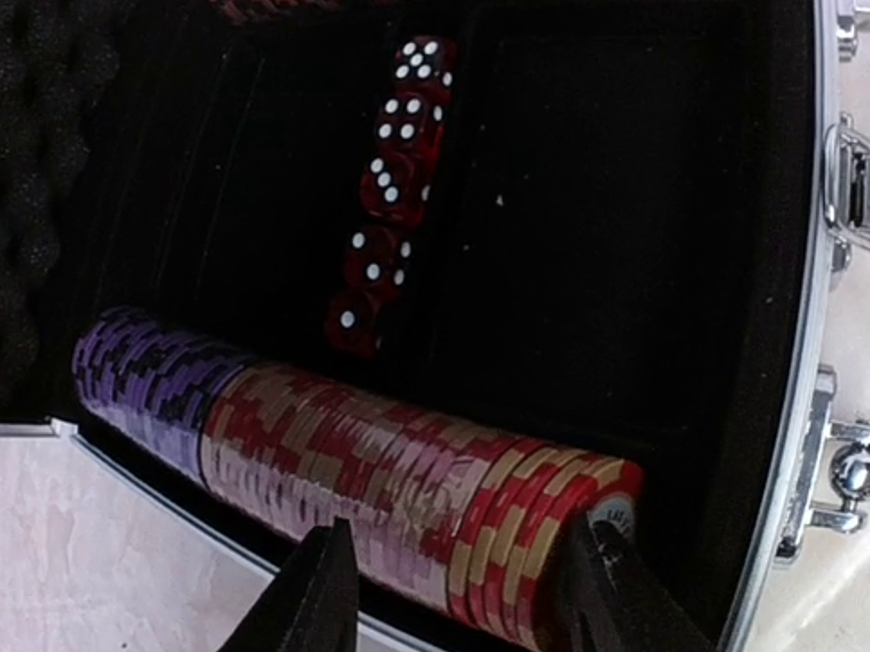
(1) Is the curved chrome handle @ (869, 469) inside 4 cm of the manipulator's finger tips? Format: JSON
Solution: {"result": false}
